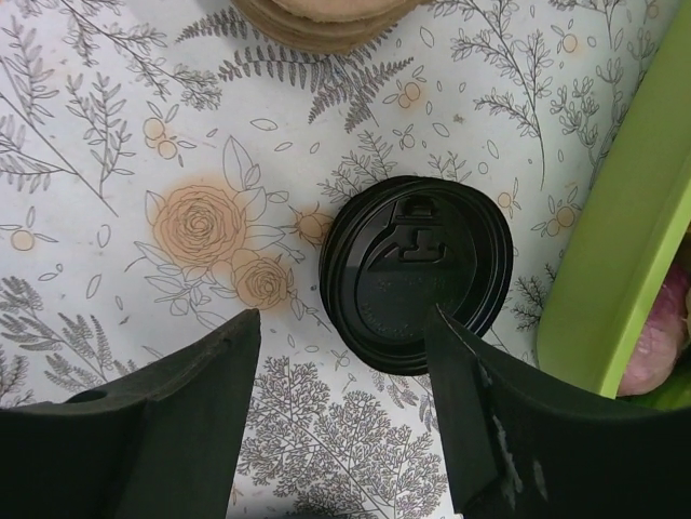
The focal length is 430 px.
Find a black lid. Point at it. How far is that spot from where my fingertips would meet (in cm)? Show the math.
Where the fingertips would meet: pixel (341, 319), depth ≈ 14.9 cm
Black lid: pixel (416, 243), depth ≈ 19.8 cm
Forward = object depth − fingertip depth = 19.8 − 14.9 = 4.9 cm
Right of the fingertips ≈ 3.4 cm
Down from the fingertips ≈ -2.9 cm
Total distance = √(forward² + right² + down²) = √(4.9² + 3.4² + (-2.9)²) = 6.6 cm
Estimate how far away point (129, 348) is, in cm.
20.8
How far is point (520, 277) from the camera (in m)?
0.248
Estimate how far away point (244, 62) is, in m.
0.194
